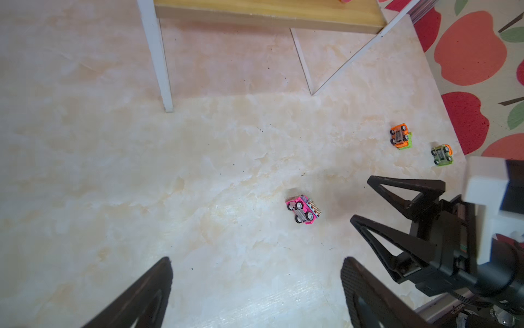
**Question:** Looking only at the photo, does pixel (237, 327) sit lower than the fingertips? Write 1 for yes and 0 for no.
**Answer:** 1

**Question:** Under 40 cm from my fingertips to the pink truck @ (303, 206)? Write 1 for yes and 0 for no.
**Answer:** 1

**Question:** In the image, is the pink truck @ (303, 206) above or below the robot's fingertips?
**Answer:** above

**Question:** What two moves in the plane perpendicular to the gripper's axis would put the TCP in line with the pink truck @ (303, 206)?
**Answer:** right by 7.2 cm, down by 10.7 cm

